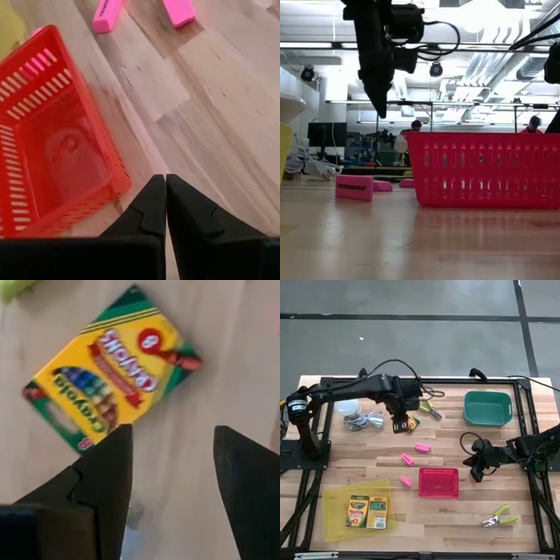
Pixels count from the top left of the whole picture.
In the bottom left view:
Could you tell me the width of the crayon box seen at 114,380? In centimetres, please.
7.2 centimetres

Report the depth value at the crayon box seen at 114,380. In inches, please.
8.8 inches

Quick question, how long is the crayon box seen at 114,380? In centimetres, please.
11.3 centimetres

